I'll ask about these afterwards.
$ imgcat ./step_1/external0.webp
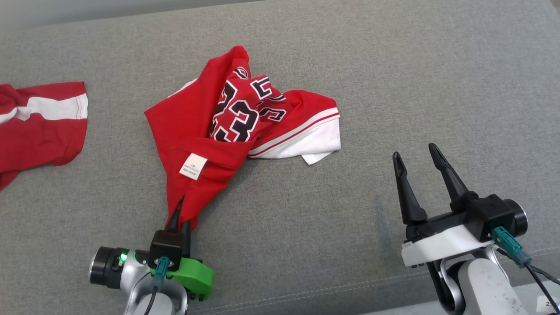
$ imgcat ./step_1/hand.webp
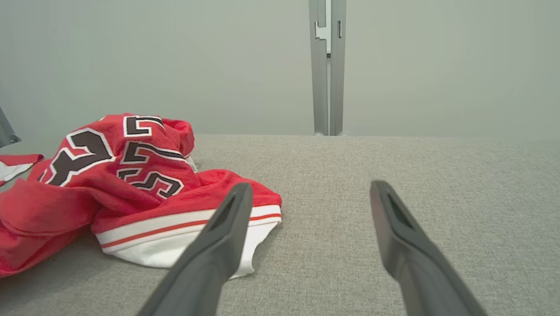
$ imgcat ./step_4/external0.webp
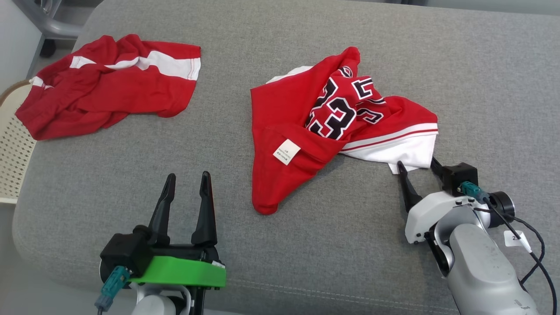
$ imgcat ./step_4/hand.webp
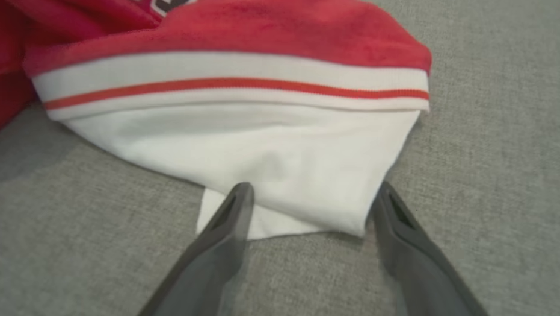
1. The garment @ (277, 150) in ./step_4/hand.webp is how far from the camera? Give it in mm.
The garment @ (277, 150) in ./step_4/hand.webp appears at a camera distance of 105 millimeters.
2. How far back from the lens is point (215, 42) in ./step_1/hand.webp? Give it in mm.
The photo places point (215, 42) in ./step_1/hand.webp at a depth of 716 millimeters.
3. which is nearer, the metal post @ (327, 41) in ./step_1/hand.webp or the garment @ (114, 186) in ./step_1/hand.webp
Out of the metal post @ (327, 41) in ./step_1/hand.webp and the garment @ (114, 186) in ./step_1/hand.webp, closest to the camera is the garment.
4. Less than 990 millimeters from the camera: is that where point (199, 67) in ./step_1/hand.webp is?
yes
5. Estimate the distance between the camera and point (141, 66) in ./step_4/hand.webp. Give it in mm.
Relative to the camera, point (141, 66) in ./step_4/hand.webp sits at a depth of 106 millimeters.
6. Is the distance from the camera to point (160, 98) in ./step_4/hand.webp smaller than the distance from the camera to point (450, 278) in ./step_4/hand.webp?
no
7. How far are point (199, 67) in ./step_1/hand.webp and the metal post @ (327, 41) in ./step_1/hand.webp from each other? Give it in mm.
The real-world distance between point (199, 67) in ./step_1/hand.webp and the metal post @ (327, 41) in ./step_1/hand.webp is approximately 318 millimeters.
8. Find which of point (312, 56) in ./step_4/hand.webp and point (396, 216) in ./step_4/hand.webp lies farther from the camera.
Between point (312, 56) in ./step_4/hand.webp and point (396, 216) in ./step_4/hand.webp, the object deeper in the scene is point (312, 56) in ./step_4/hand.webp.
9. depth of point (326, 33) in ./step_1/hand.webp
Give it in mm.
Point (326, 33) in ./step_1/hand.webp appears at a camera distance of 663 millimeters.
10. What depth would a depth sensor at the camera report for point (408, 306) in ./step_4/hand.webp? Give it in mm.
Looking through the camera, point (408, 306) in ./step_4/hand.webp is about 73 millimeters away.
